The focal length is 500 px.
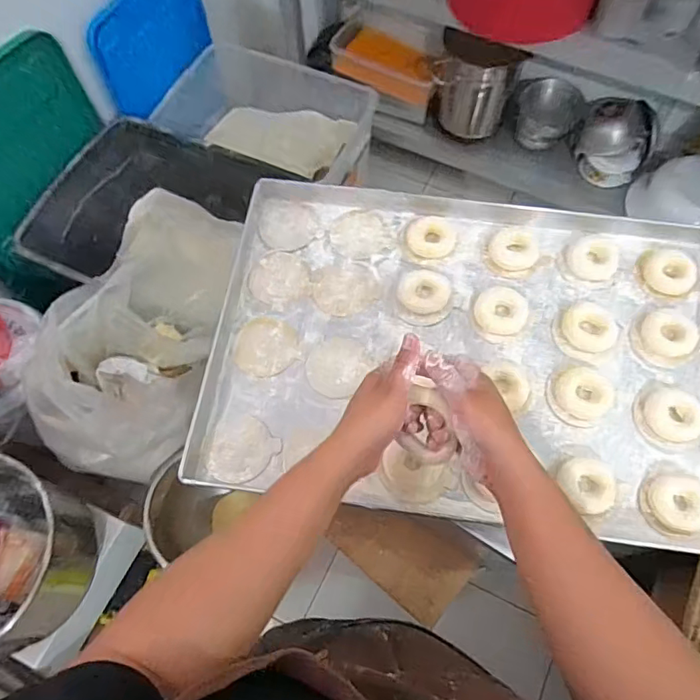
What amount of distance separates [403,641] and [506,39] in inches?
58.18

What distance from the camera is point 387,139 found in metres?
1.756

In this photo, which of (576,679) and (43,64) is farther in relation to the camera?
(43,64)

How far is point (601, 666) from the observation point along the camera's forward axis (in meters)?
0.307

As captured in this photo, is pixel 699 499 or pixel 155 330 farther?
pixel 155 330

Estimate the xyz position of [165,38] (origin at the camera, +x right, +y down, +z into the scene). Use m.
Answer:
(-0.488, -0.811, 1.461)

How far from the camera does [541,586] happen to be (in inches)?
13.77

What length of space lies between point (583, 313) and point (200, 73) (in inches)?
56.21

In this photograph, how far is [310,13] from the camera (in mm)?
1631

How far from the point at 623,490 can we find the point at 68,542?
107.0cm

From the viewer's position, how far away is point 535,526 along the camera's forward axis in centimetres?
36.3

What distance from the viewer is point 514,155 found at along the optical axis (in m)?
1.696

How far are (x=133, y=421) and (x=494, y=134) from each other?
4.546 ft

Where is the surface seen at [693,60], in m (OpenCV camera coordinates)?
(0.782, -0.644, 1.205)

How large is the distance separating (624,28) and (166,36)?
1.154 metres

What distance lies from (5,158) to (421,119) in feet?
3.788

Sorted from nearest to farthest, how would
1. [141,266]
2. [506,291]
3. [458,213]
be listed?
[506,291], [458,213], [141,266]

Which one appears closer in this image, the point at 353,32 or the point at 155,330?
the point at 155,330

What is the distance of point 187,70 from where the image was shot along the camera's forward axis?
1.537 meters

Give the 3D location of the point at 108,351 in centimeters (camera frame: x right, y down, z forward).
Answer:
(-48.4, 1.2, 101.7)

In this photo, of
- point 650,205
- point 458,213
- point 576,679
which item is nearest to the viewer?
point 576,679

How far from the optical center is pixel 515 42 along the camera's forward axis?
138.3 cm

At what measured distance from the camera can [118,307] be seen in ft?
3.316
